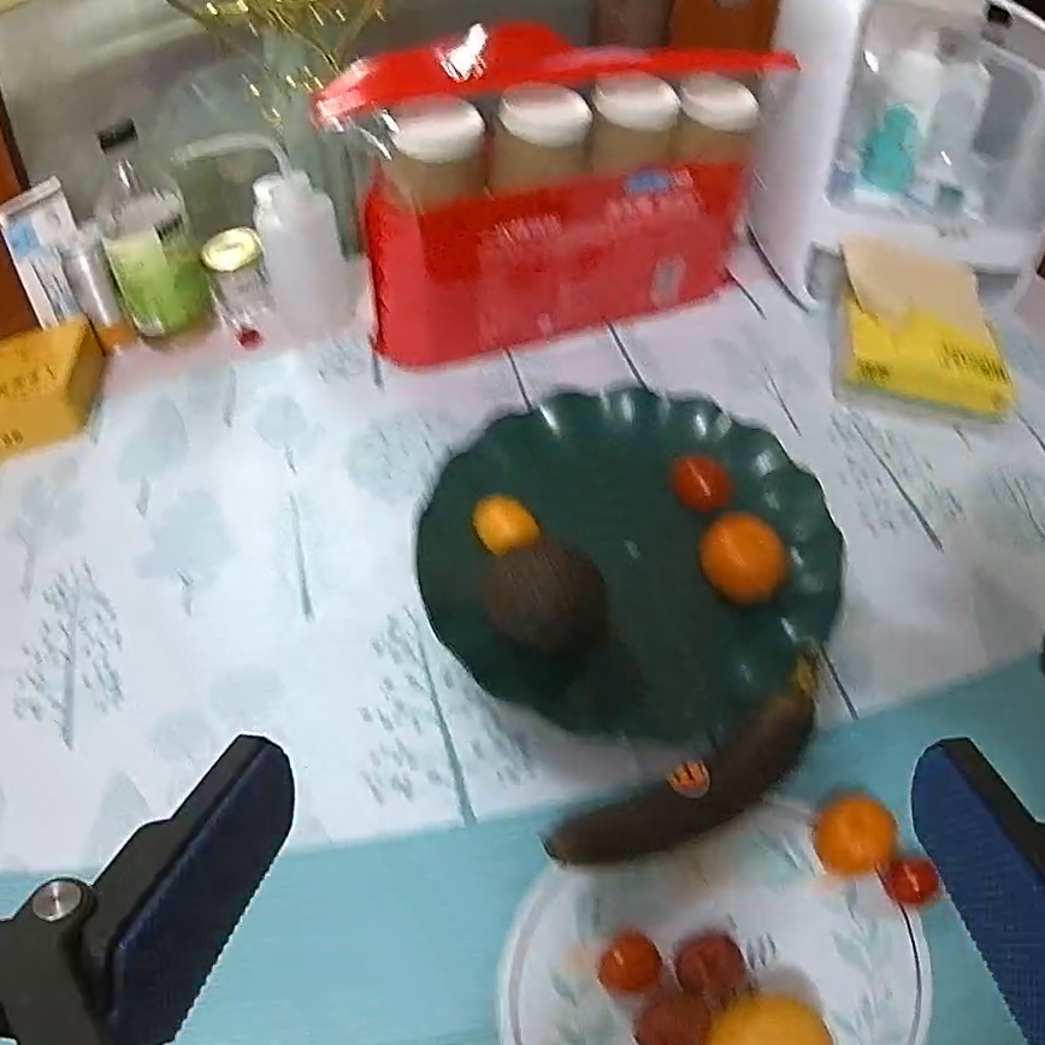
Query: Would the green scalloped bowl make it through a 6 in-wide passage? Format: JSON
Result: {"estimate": false}
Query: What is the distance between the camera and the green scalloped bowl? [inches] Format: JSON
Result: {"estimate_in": 15.1}
